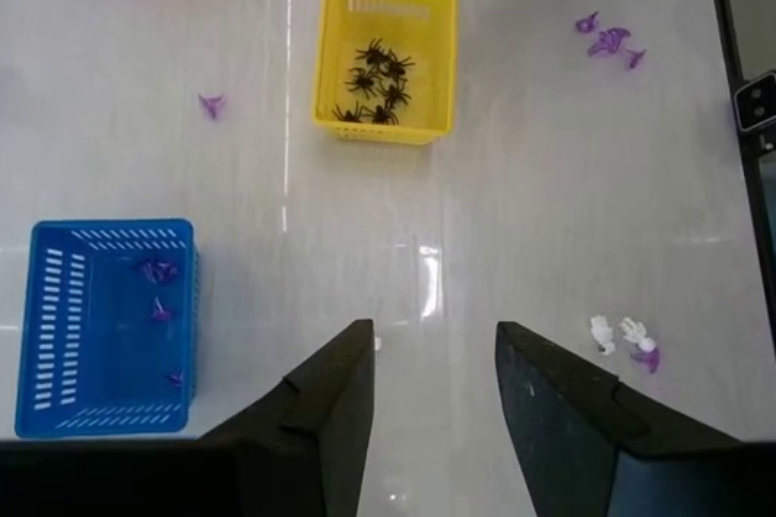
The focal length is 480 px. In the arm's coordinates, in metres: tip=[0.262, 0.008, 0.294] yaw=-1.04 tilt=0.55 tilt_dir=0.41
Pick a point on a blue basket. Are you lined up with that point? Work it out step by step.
Blue basket: at (113, 284)
Spot straight below the gripper: (383, 350)
Gap right in the image ~ -0.224 m
Gap up in the image ~ 0.054 m
Image right, in the arm's axes = (cos(yaw), sin(yaw)) = (cos(-1.04), sin(-1.04)) = (0.506, -0.862)
Image up, in the arm's axes = (-sin(yaw), cos(yaw)) = (0.862, 0.506)
Move = gap right * image right + gap up * image up = -0.224 * (0.506, -0.862) + 0.054 * (0.862, 0.506) = (-0.067, 0.220) m
New position = tip + move = (0.262, 0.008) + (-0.067, 0.220) = (0.195, 0.228) m
Length of the move = sqrt((-0.067)**2 + 0.220**2) = 0.230 m
Lined up (within 0.02 m)? 0.230 >= 0.02, so no
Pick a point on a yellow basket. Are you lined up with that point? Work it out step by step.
Yellow basket: at (401, 18)
Spot straight below the gripper: (383, 350)
Gap right in the image ~ 0.015 m
Gap up in the image ~ 0.306 m
Image right, in the arm's axes = (cos(yaw), sin(yaw)) = (cos(-1.04), sin(-1.04)) = (0.506, -0.862)
Image up, in the arm's axes = (-sin(yaw), cos(yaw)) = (0.862, 0.506)
Move = gap right * image right + gap up * image up = 0.015 * (0.506, -0.862) + 0.306 * (0.862, 0.506) = (0.271, 0.142) m
New position = tip + move = (0.262, 0.008) + (0.271, 0.142) = (0.533, 0.150) m
Length of the move = sqrt(0.271**2 + 0.142**2) = 0.306 m
Lined up (within 0.02 m)? 0.306 >= 0.02, so no
